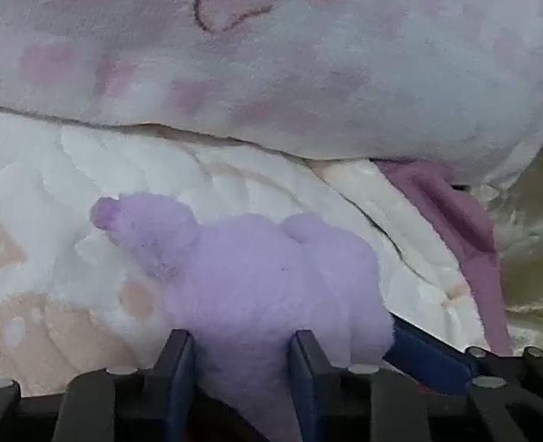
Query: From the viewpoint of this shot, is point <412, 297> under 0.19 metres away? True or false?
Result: false
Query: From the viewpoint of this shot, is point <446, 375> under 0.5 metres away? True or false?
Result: true
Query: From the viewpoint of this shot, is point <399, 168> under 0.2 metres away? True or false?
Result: false
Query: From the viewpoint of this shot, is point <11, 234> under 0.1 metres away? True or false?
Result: false
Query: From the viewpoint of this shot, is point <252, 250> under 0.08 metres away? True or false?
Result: false
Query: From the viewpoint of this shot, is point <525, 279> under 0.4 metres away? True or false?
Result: false
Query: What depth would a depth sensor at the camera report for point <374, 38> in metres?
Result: approximately 0.208 metres
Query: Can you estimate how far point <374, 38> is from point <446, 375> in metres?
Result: approximately 0.130 metres
